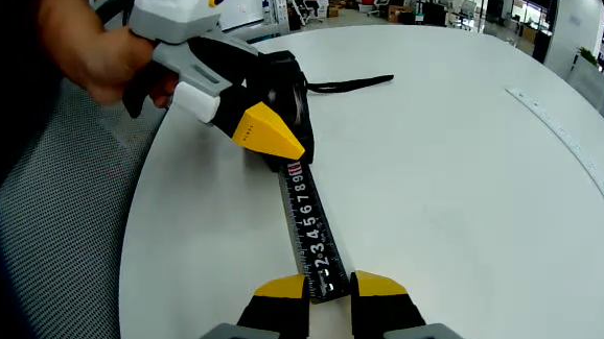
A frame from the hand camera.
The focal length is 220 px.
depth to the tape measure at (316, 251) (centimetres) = 12.2
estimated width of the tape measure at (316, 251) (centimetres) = 2.5
